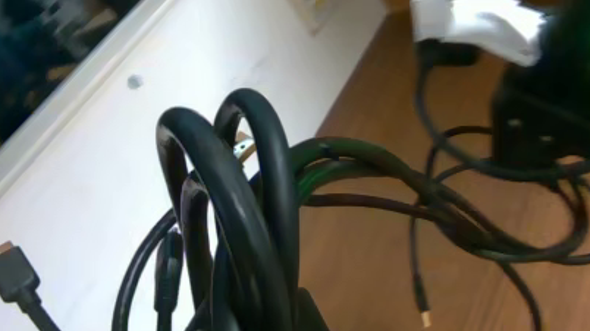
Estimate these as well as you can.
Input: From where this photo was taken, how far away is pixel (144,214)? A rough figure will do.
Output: around 27 inches
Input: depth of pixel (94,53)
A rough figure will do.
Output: around 25 inches
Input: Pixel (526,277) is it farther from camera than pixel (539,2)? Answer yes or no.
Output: no
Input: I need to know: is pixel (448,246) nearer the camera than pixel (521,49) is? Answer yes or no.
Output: no
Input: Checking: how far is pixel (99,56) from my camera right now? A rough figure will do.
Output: around 25 inches
